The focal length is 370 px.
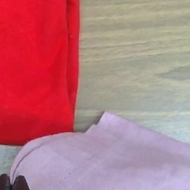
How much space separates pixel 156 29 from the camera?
0.299 m

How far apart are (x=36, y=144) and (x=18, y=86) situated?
0.139 ft

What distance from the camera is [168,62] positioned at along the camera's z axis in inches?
11.65

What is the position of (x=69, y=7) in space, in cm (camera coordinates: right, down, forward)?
(-2.0, -6.3, 27.5)

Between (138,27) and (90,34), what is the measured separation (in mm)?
37

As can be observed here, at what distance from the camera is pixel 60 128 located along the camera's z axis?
249 mm

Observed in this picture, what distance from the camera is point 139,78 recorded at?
290 millimetres

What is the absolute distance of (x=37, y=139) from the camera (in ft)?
0.819

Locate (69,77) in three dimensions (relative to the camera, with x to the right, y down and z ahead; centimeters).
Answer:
(-1.9, -1.2, 27.1)

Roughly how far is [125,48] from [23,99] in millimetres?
93

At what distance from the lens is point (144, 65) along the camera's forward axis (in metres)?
0.293

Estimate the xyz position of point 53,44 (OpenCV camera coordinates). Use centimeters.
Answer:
(-3.0, -3.5, 26.1)

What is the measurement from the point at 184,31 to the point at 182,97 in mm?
51

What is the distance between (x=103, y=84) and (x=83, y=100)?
19mm

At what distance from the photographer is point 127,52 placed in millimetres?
292

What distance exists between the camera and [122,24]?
29.5 cm

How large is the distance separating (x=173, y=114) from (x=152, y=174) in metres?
0.053

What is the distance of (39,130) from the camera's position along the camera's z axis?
245 millimetres
